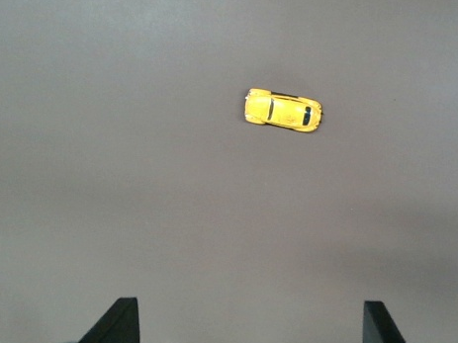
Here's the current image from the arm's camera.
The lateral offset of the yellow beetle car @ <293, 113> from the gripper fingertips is 1.3 in right.
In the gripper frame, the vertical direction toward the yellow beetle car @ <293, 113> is up.
